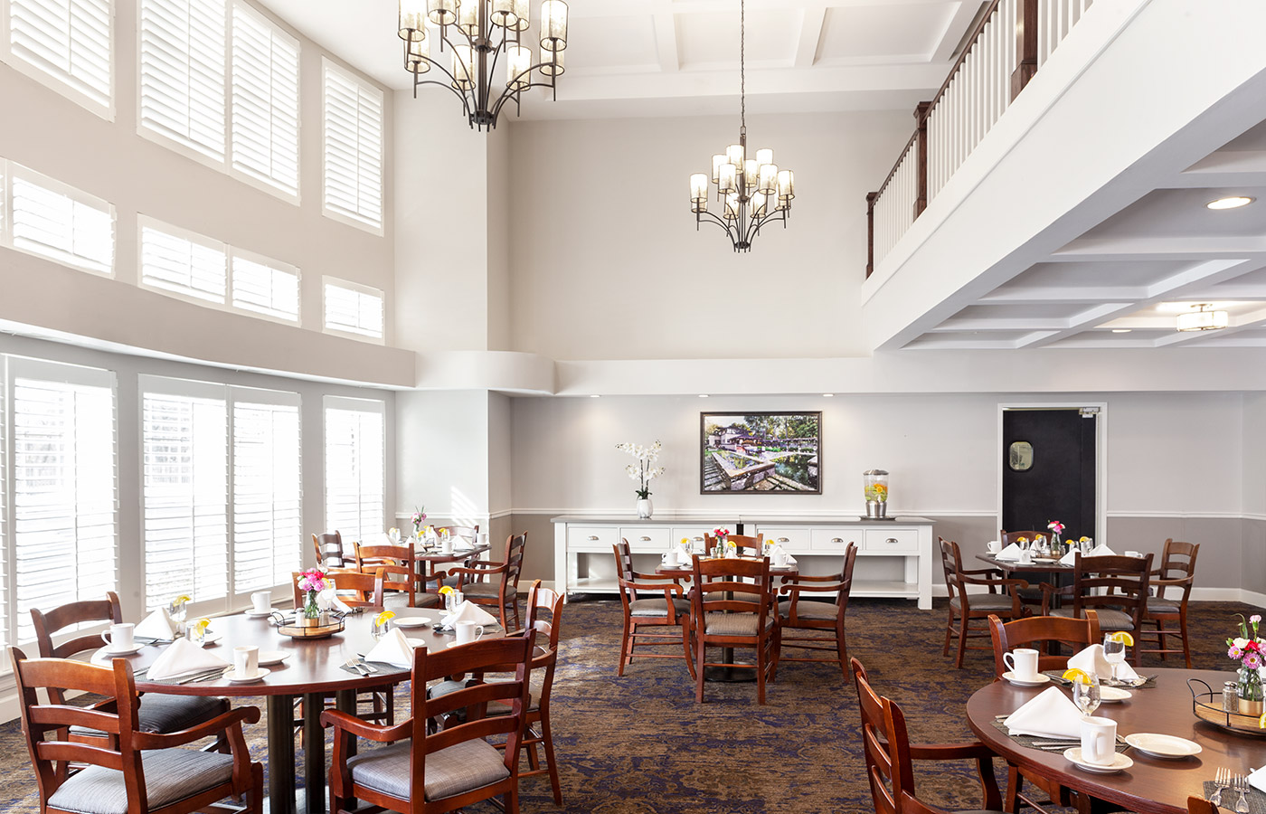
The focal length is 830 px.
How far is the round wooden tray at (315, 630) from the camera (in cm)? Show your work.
Edges: (278, 631), (344, 628)
Real span ≈ 33.1 cm
Span in pixels = √((344 - 278)² + (631 - 628)²) = 66 px
Distance = focal length · real span / span in pixels = 830 · 33.1 / 66 = 416.3 cm
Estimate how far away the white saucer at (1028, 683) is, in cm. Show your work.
Edges: (1002, 677), (1049, 681)
Real span ≈ 19.3 cm
Span in pixels = √((1049 - 1002)² + (681 - 677)²) = 47 px
Distance = focal length · real span / span in pixels = 830 · 19.3 / 47 = 340.8 cm
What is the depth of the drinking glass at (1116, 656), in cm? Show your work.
Edges: (1117, 631), (1117, 681)
Real span ≈ 20.6 cm
Span in pixels = 681 - 631 = 50 px
Distance = focal length · real span / span in pixels = 830 · 20.6 / 50 = 342.0 cm
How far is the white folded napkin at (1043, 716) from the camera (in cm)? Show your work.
Edges: (1007, 717), (1083, 717)
Real span ≈ 25.4 cm
Span in pixels = 1083 - 1007 = 76 px
Distance = focal length · real span / span in pixels = 830 · 25.4 / 76 = 277.4 cm
